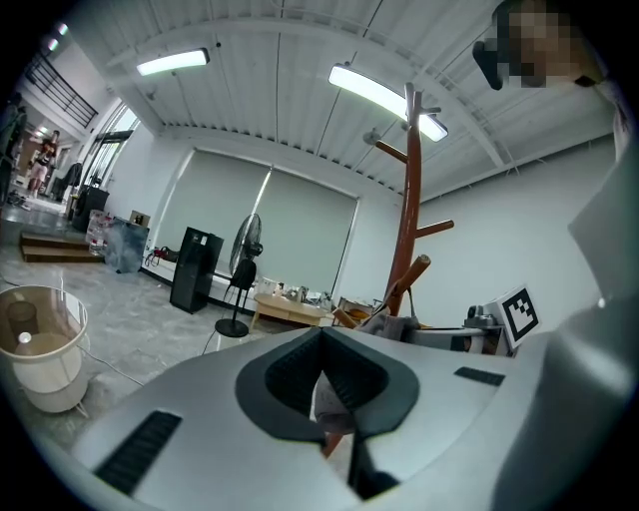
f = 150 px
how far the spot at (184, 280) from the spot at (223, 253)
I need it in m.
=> Just about 0.92 m.
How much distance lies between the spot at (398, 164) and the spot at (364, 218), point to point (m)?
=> approx 1.09 m
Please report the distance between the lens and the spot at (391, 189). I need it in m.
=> Roughly 2.71 m from the viewpoint.
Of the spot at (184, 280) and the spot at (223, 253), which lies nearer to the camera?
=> The spot at (184, 280) is nearer.
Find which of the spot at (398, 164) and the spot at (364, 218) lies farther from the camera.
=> The spot at (364, 218) lies farther out.
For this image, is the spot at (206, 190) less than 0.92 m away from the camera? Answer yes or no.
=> no
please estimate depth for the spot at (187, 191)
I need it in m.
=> Close to 2.15 m.
